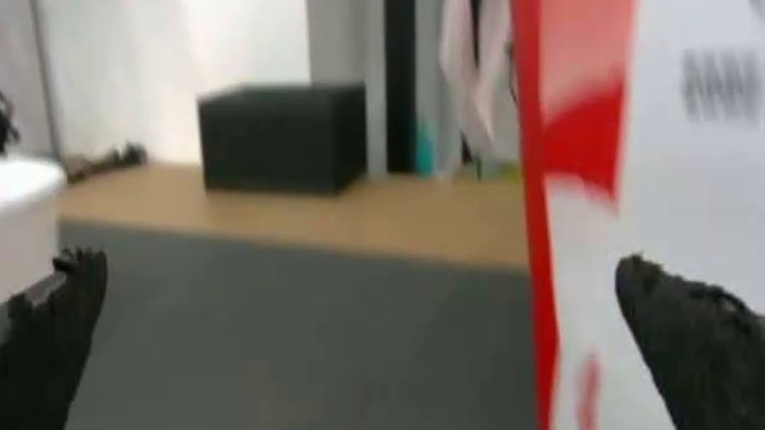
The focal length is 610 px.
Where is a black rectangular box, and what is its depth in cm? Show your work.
Position in the image: (271, 138)
Edge pixels: (201, 139), (365, 139)
Apparent span = 365 − 201 = 164 px
Actual span ≈ 22.2 cm
Depth = focal length × actual span ÷ apparent span = 610 × 22.2 ÷ 164 = 82.6 cm
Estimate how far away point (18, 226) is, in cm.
43.1
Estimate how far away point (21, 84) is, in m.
1.10
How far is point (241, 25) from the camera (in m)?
0.92
